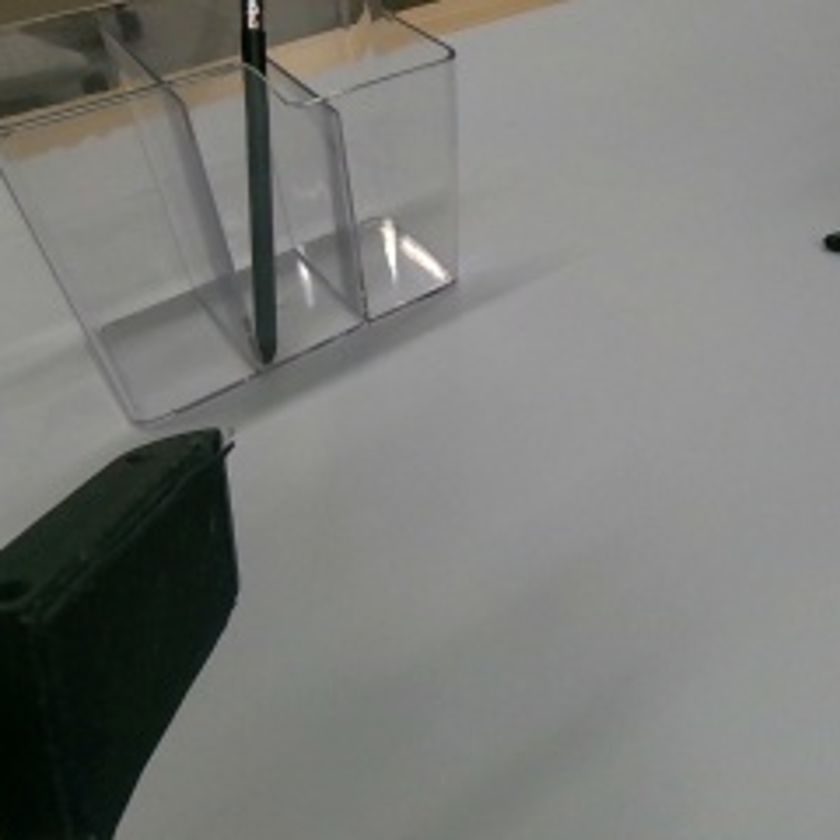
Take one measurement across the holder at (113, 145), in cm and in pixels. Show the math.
Real size ≈ 12.7 cm
Opposite edges: (36, 238), (445, 48)
Size in the image = √((445 - 36)² + (238 - 48)²) = 451 px
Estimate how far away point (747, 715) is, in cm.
17.9
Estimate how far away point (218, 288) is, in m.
0.222
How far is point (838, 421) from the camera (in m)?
0.242
